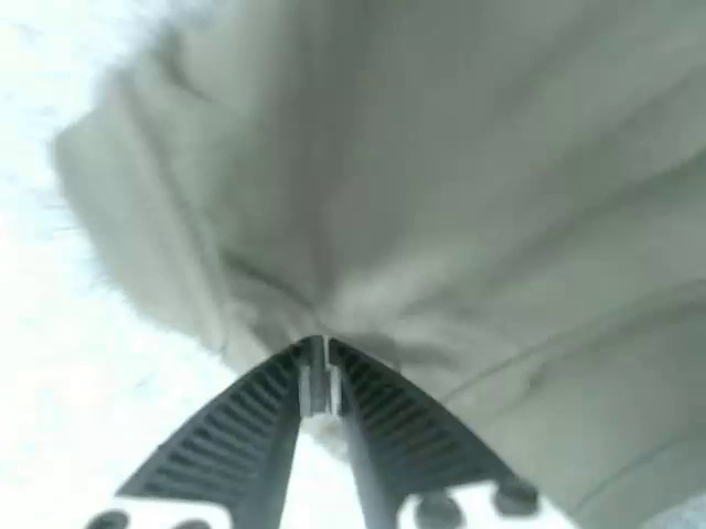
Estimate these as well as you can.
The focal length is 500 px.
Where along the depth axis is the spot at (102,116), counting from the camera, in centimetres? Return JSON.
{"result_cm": 13.5}

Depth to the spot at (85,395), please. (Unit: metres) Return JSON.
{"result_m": 0.169}

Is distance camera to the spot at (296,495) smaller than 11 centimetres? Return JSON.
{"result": false}

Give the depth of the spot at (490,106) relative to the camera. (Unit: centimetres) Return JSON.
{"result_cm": 13.1}

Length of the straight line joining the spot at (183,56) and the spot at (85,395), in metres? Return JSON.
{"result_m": 0.116}

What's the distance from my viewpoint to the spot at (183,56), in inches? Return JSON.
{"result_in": 5.0}

